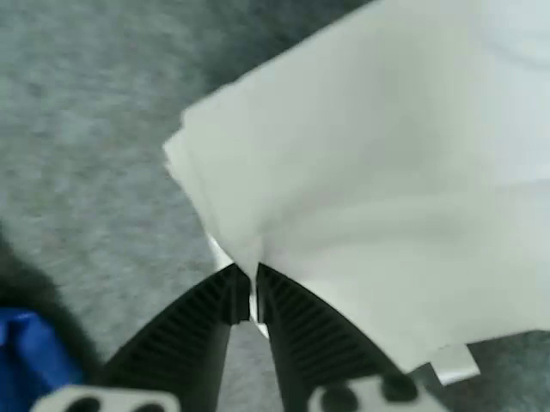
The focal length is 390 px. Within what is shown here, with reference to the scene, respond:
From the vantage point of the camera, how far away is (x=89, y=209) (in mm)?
177

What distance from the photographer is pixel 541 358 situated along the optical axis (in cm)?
19.2

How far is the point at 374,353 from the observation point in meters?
0.086

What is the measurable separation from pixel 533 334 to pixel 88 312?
0.218 meters

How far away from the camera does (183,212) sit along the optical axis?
6.95 inches

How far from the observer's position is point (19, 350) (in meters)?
0.173

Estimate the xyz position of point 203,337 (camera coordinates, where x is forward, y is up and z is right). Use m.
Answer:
(0.096, -0.032, -0.017)

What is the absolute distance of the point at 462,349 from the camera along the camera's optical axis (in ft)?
0.620

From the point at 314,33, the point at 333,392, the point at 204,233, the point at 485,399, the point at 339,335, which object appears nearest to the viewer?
the point at 333,392

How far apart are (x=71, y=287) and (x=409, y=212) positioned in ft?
0.525

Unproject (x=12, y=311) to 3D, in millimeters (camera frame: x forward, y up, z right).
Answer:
(171, -46, -115)

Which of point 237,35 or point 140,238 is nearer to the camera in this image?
point 237,35

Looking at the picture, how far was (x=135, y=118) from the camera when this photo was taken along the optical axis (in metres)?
0.165

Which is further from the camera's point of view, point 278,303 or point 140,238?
point 140,238

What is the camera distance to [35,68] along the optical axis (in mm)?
161

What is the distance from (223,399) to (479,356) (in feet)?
0.434

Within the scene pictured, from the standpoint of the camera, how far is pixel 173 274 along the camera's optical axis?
0.609ft

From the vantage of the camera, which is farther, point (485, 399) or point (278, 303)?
point (485, 399)

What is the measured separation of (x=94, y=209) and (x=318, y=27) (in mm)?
124

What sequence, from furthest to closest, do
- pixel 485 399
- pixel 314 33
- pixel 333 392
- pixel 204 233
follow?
1. pixel 485 399
2. pixel 204 233
3. pixel 314 33
4. pixel 333 392

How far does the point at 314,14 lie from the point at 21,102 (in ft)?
0.418

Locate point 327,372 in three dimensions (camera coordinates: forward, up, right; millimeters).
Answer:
(83, -35, 12)

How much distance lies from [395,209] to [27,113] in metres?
0.159
